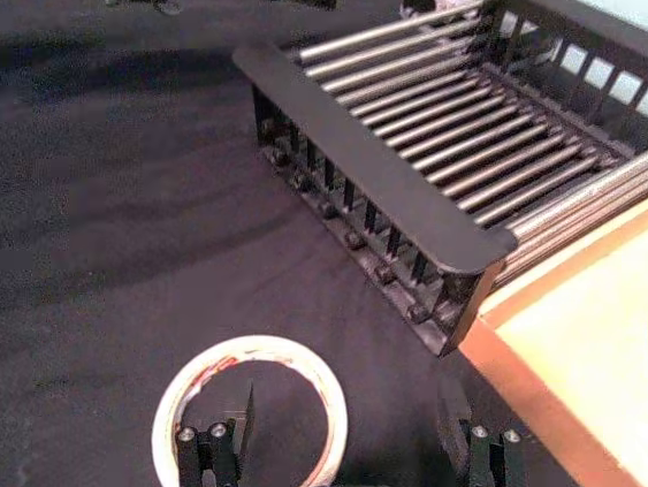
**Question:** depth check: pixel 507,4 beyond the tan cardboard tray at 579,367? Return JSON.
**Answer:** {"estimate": true}

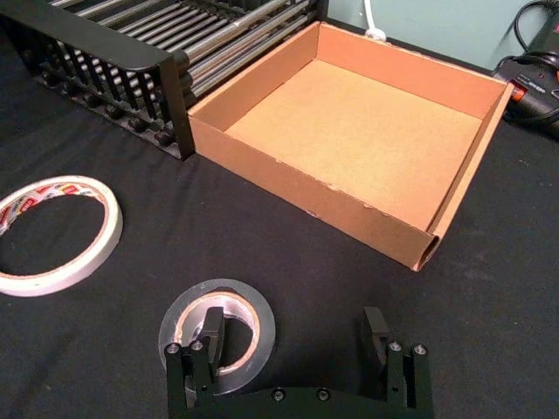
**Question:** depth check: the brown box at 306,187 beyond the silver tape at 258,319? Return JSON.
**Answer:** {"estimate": true}

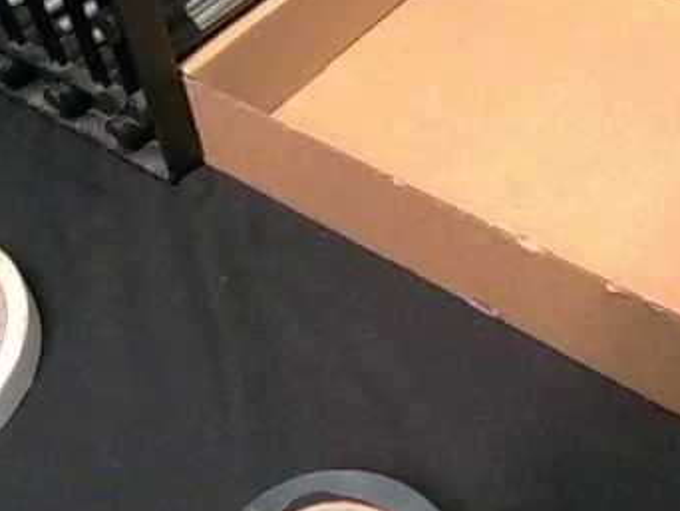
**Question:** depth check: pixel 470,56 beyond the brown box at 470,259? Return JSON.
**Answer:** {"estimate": true}

